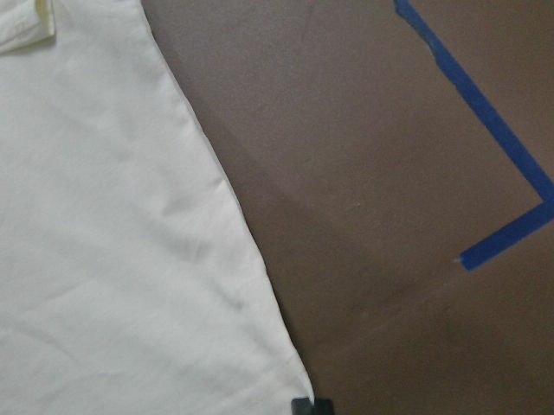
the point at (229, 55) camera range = 0.249 m.
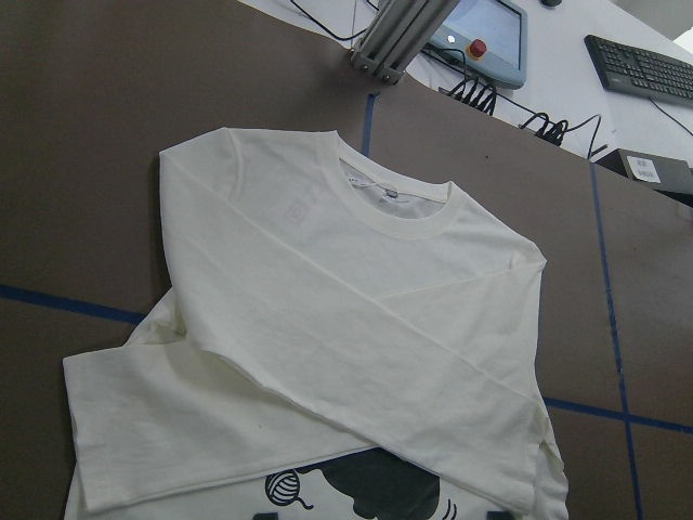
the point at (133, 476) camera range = 0.381 m.
